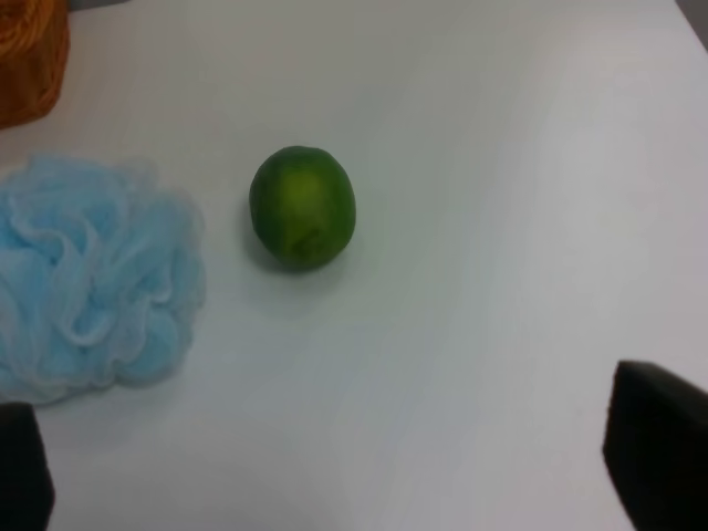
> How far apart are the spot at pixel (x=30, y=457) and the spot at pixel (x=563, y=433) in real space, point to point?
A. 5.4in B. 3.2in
B. 3.2in
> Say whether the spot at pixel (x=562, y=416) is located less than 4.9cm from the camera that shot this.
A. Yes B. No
B. No
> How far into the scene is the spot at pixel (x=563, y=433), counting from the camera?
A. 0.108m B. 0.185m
A. 0.108m
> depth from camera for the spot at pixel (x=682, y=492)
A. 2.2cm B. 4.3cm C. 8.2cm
C. 8.2cm
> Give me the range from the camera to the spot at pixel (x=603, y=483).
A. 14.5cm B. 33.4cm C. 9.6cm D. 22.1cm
C. 9.6cm
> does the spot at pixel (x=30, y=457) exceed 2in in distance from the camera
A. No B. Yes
B. Yes
